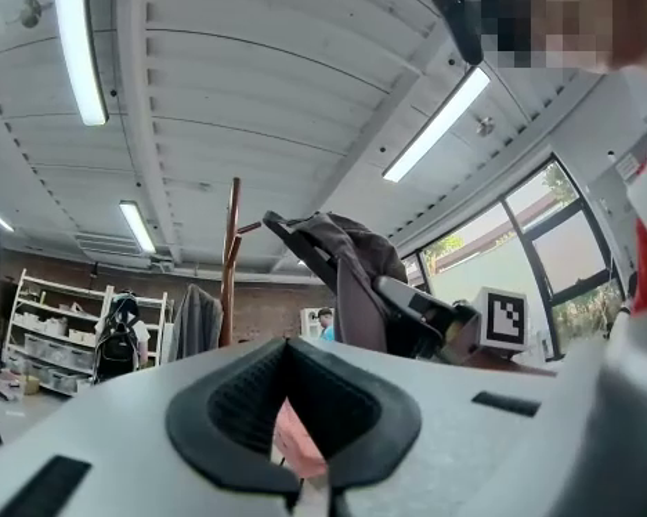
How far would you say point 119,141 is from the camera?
1224mm

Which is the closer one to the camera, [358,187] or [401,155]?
[401,155]

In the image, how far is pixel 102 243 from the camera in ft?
7.962

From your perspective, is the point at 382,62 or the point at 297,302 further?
the point at 297,302

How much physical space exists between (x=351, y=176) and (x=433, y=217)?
6.404 ft

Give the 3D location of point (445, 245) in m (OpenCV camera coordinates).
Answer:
(2.137, -0.196, 3.482)

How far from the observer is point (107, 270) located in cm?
280.3

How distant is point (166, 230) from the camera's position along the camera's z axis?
7.943 ft

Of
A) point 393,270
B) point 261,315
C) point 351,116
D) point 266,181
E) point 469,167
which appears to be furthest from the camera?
point 261,315

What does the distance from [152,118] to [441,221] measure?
13.120ft

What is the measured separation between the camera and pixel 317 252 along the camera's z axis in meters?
0.321

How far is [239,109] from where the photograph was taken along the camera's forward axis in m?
1.347

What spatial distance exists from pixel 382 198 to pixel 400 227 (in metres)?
1.132

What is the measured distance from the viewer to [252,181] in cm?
214.8

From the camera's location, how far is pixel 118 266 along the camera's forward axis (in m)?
2.935

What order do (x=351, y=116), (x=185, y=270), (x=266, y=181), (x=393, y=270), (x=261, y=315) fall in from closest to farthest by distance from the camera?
(x=393, y=270) → (x=351, y=116) → (x=266, y=181) → (x=185, y=270) → (x=261, y=315)

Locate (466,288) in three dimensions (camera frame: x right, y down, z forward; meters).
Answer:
(2.277, 0.498, 3.102)

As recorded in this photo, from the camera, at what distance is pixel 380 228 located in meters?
3.755

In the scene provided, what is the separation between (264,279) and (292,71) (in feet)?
11.715

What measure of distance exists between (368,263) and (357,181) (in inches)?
94.80

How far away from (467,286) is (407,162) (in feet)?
7.934

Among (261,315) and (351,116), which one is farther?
(261,315)

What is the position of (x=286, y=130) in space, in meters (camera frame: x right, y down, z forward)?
(-0.297, -1.136, 1.627)
